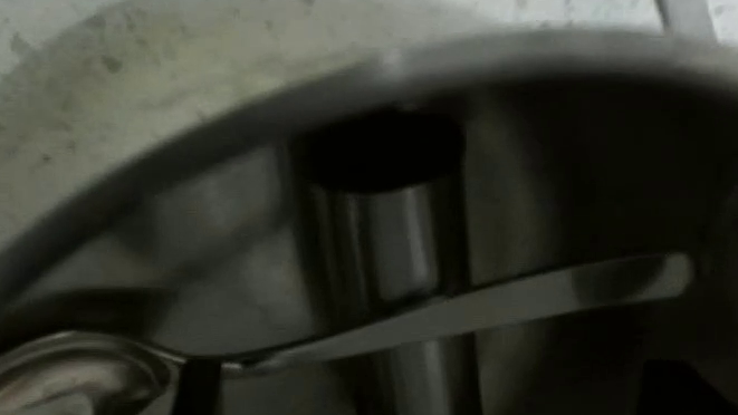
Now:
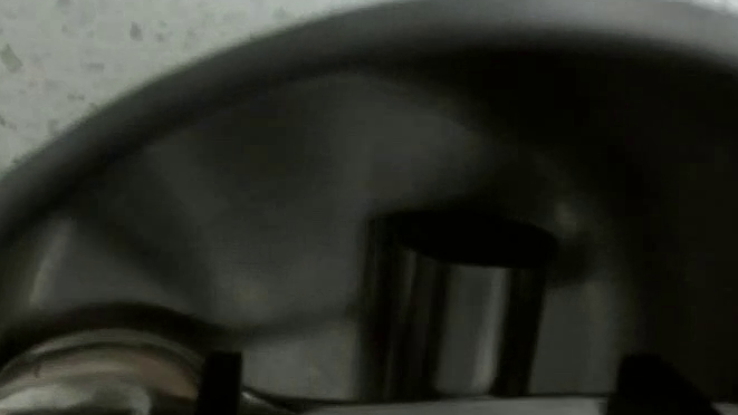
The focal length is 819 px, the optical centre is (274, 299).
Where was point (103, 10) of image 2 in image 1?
out of view
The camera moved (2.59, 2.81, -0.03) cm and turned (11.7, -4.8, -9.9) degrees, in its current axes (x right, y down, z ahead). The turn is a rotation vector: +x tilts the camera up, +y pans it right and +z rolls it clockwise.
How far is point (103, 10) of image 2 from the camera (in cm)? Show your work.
Match in image 1: out of view, so can't triangulate
Estimated depth ~ 16.9 cm
